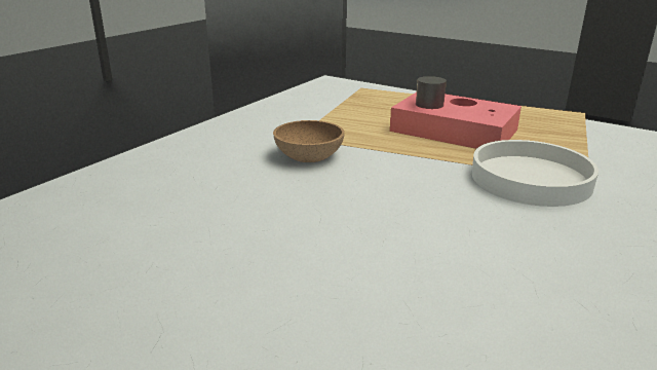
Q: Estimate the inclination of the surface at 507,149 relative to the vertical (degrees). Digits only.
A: 1
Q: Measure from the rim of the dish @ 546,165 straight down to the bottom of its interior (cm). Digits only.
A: 2.2
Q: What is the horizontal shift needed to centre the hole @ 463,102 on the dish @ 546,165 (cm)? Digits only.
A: 20.2
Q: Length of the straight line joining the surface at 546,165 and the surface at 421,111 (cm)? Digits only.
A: 19.0
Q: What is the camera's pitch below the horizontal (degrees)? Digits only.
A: 26
